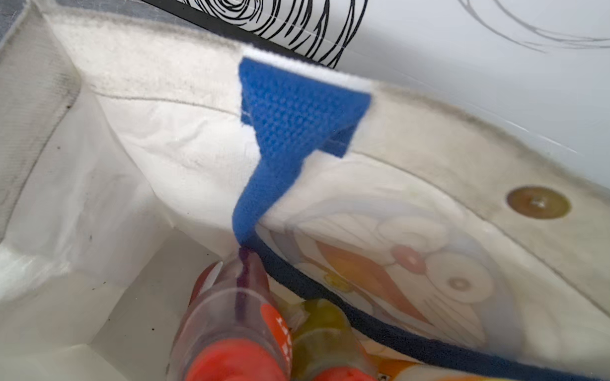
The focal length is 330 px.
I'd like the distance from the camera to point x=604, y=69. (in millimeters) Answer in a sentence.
Relative to the camera, point x=604, y=69 sits at a depth of 342 mm.

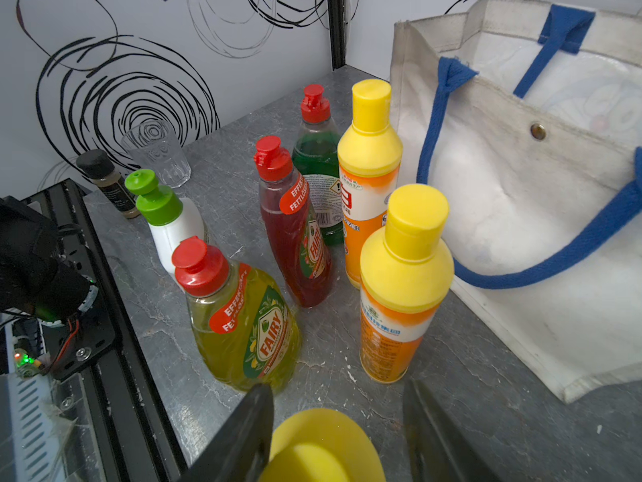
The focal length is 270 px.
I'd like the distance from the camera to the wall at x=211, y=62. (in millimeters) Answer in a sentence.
Relative to the camera, the wall at x=211, y=62 sits at a depth of 628 mm.

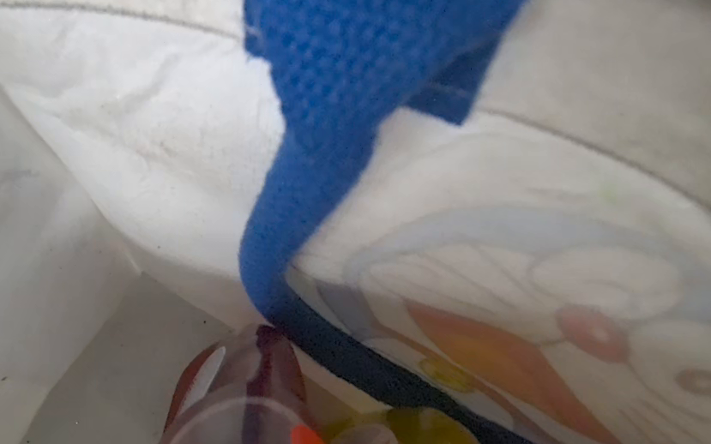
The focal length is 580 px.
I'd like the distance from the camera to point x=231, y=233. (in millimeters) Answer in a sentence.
Relative to the camera, point x=231, y=233 sits at a depth of 154 mm.

